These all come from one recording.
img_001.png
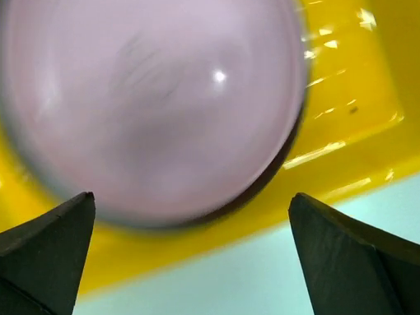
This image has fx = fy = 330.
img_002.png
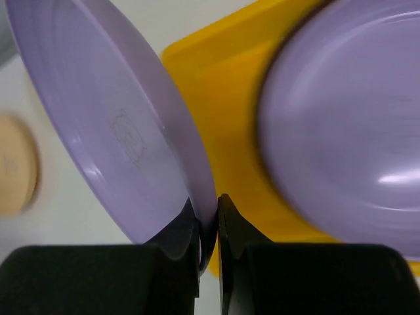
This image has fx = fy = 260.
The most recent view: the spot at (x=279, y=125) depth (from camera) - 235 millimeters.
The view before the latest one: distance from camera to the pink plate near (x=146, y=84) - 204 millimeters.
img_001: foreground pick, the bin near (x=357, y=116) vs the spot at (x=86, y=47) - The spot at (x=86, y=47).
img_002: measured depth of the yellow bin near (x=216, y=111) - 302 millimeters.
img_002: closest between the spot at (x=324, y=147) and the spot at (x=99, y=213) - The spot at (x=324, y=147).
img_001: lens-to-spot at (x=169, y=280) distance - 291 millimeters.
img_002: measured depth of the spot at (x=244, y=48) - 272 millimeters.
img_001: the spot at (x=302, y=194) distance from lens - 140 millimeters.
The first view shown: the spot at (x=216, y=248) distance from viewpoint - 215 millimeters.
